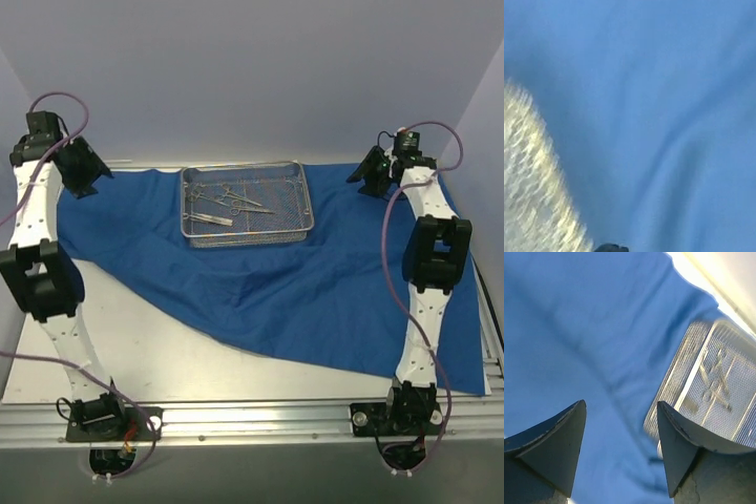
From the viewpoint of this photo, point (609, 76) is 25.0 cm away.
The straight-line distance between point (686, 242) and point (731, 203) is 3.6 cm.
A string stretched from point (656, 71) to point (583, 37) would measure 4.9 cm.
